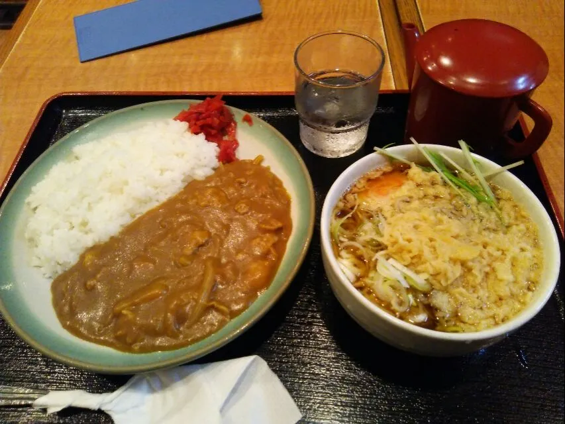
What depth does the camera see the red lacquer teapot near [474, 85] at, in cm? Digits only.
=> 44.0
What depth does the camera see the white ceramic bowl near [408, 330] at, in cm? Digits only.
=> 35.9
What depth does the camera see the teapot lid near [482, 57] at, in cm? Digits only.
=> 44.5
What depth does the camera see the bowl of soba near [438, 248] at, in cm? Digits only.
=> 39.2
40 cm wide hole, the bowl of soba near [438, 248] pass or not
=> yep
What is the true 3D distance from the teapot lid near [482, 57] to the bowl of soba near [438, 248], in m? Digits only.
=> 0.160
